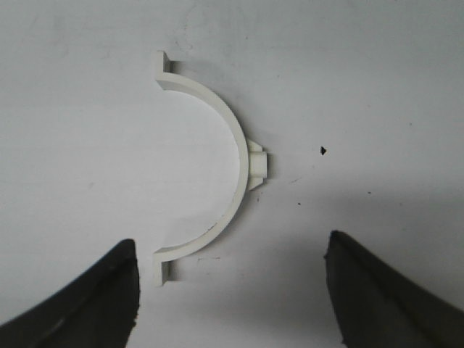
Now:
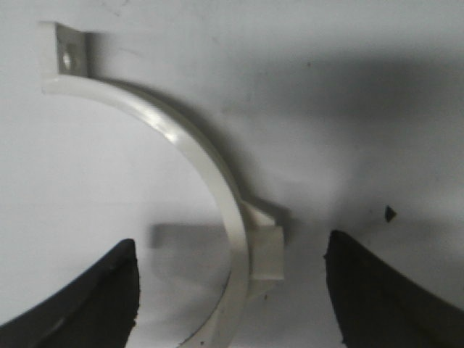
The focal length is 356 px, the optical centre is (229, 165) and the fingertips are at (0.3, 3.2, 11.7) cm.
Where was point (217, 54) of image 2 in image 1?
[234, 71]
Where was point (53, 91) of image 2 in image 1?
[160, 79]
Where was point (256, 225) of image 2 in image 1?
[252, 150]
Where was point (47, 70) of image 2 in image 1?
[158, 70]
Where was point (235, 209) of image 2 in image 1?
[242, 136]
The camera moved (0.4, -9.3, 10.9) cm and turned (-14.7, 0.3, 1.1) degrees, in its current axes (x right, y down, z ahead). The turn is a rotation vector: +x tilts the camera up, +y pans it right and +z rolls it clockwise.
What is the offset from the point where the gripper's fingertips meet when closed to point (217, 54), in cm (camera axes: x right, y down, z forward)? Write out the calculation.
In image 1: (234, 71)
Lens distortion: small
Corrected for the turn = (234, 71) rotated by (14.7, -0.3, -1.1) degrees = (230, -36)
Parallax in y = -36 - 54 = -90 px
Pixels from centre = -36 - 165 = -201 px
Depth = (focal length * move down - pixels from centre * move ahead) / parallax = (356 * (-9.3) - (-201) * 10.9) / (-90) = (-3310.8 - (-2190.9)) / (-90) = -1119.9 / (-90) = 12.4 cm
Right of the camera = (x - centre x) * depth / focal length = (217 - 229) * 12.4 / 356 = -0.4 cm
Down from the camera = (y - centre y) * depth / focal length = (54 - 165) * 12.4 / 356 = -3.9 cm
From the fingertips = (right, down, depth) - fingertips = (-0.4, -3.9, 12.4) - (0.3, 3.2, 11.7) = (-0.7, -7.1, 0.7) cm
Would the fingertips close on that exact spot? no
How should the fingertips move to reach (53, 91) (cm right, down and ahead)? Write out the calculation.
In image 1: (160, 79)
Lens distortion: small
Corrected for the turn = (160, 79) rotated by (14.7, -0.3, -1.1) degrees = (148, -25)
Parallax in y = -25 - 91 = -116 px
Pixels from centre = -25 - 165 = -190 px
Depth = (focal length * move down - pixels from centre * move ahead) / parallax = (356 * (-9.3) - (-190) * 10.9) / (-116) = (-3310.8 - (-2071)) / (-116) = -1239.8 / (-116) = 10.7 cm
Right of the camera = (x - centre x) * depth / focal length = (53 - 229) * 10.7 / 356 = -5.3 cm
Down from the camera = (y - centre y) * depth / focal length = (91 - 165) * 10.7 / 356 = -2.2 cm
From the fingertips = (right, down, depth) - fingertips = (-5.3, -2.2, 10.7) - (0.3, 3.2, 11.7) = (-5.6, -5.4, -1.0) cm
Would the fingertips close on that exact spot? no
